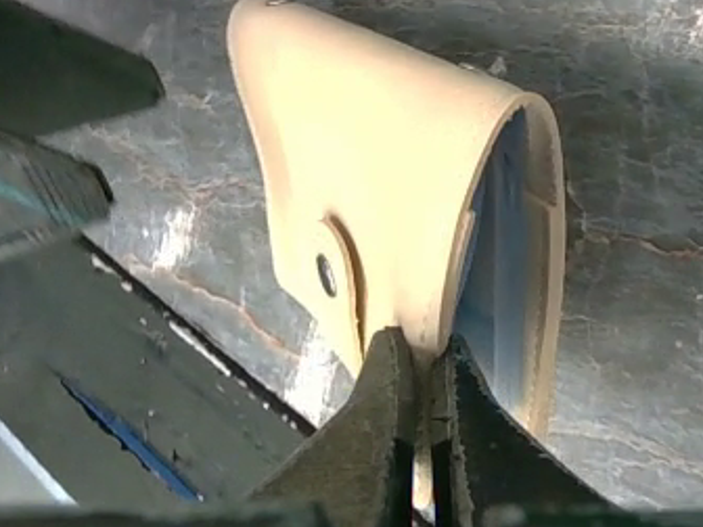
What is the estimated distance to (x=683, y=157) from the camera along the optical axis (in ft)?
0.522

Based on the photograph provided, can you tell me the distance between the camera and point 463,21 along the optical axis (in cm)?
18.6

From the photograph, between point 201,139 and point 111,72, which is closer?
point 111,72

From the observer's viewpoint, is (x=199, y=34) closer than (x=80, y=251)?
Yes

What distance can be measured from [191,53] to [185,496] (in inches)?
6.13

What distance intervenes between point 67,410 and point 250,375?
113 mm

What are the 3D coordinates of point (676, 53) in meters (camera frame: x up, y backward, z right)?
(0.042, -0.155, 0.064)

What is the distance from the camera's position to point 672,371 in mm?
171

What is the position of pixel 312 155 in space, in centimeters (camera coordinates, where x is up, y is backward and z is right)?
(2.2, -16.8, -0.8)

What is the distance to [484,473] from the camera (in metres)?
0.085

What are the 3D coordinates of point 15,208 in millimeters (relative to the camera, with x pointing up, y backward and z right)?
(11, -169, -66)

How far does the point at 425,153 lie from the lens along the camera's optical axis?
0.133 meters

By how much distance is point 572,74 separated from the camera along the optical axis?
0.561 feet

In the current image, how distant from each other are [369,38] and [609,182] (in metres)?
0.059

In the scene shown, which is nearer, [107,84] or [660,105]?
[660,105]

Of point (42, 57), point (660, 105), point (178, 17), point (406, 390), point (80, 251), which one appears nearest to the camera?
point (406, 390)

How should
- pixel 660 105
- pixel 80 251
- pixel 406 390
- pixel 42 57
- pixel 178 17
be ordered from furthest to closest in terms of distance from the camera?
pixel 80 251 > pixel 178 17 > pixel 42 57 > pixel 660 105 > pixel 406 390

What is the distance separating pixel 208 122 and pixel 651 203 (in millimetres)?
140

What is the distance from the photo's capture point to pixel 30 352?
1.165 feet

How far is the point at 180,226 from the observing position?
0.900 ft

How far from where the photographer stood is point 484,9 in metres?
0.182

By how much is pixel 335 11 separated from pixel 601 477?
0.133 m

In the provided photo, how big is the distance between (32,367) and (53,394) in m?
0.016
